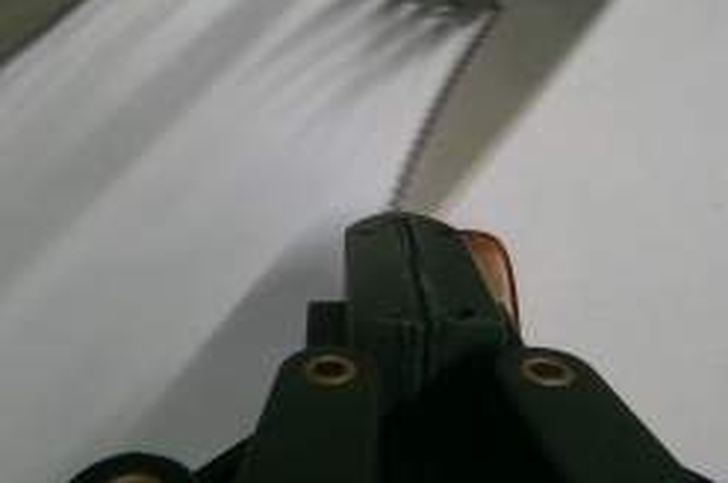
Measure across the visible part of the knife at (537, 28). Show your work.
Physical span ≈ 1.9 cm
Edges: (503, 2), (568, 53)
Span in the image = √((568 - 503)² + (53 - 2)²) = 83 px
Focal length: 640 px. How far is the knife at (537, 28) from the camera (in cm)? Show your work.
Depth = focal length × physical span / span in the image = 640 × 1.9 / 83 = 14.7 cm
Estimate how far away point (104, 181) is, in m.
0.116
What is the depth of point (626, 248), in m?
0.129
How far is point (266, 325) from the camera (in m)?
0.111
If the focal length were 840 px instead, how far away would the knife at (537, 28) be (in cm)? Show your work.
Depth = focal length × physical span / span in the image = 840 × 1.9 / 83 = 19.2 cm
